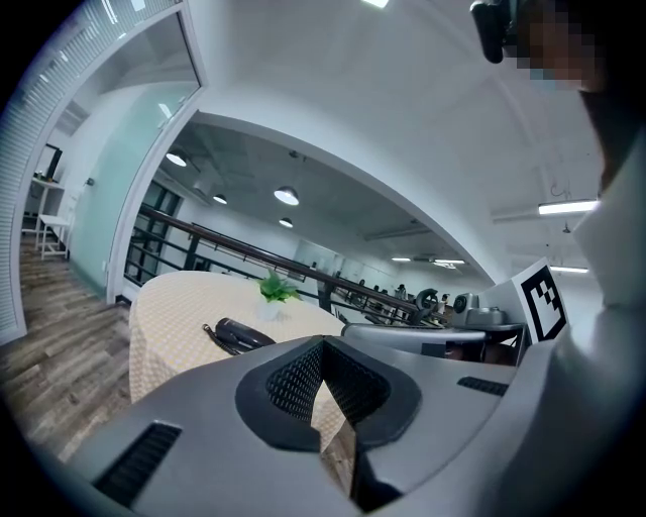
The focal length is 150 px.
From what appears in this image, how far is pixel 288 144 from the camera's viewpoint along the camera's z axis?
1.36 metres

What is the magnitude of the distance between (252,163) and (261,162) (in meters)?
0.37

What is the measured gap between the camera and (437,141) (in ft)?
5.55

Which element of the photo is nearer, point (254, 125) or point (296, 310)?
point (296, 310)

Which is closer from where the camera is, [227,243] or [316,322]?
[316,322]

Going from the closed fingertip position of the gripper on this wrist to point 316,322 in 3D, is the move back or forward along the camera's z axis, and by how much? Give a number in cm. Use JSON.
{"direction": "forward", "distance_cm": 64.1}

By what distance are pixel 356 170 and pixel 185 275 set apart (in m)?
1.71

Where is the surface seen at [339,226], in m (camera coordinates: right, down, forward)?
(0.718, -1.354, 6.176)

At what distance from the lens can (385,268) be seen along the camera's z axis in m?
6.61

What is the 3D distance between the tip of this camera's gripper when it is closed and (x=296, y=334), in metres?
0.51

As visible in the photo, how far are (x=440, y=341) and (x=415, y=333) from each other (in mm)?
17

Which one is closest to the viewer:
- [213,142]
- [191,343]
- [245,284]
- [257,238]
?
[191,343]

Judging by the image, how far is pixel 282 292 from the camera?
57.9 centimetres

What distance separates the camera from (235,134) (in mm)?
2911

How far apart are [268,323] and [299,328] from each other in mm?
133

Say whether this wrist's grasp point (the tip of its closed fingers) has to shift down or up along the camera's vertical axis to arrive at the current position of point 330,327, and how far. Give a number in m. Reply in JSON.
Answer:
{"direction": "down", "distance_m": 0.300}

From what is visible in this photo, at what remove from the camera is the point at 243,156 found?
370.7 cm

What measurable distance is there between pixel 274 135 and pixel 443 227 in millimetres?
2412

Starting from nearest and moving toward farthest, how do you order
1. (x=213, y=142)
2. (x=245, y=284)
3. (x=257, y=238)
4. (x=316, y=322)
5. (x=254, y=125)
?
(x=316, y=322) → (x=245, y=284) → (x=254, y=125) → (x=213, y=142) → (x=257, y=238)

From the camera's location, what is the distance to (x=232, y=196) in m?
5.50

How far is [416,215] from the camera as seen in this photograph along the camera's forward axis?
1826mm

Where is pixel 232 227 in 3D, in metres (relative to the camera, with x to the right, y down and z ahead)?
(-3.638, -1.292, 5.611)

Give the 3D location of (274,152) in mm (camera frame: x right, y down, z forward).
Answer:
(-1243, -2754, 3371)

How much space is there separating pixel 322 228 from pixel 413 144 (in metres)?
4.63

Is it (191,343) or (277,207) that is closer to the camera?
(191,343)

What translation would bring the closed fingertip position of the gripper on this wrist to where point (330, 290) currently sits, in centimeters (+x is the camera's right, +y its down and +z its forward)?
(7.3, 24.7, 134.8)

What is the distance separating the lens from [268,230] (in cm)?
593.5
